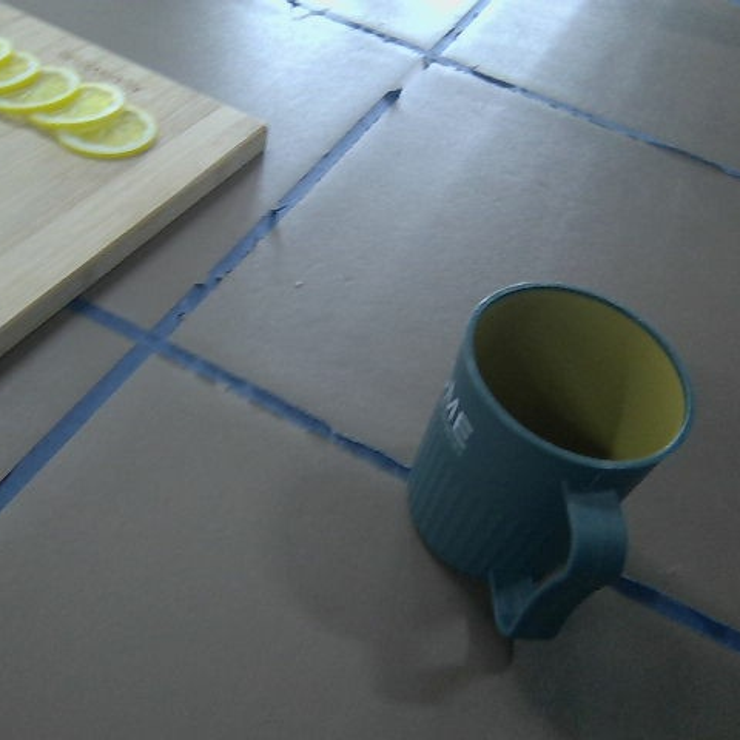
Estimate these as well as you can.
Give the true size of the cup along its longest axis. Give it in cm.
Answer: It's about 12 centimetres long.
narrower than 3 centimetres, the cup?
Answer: no
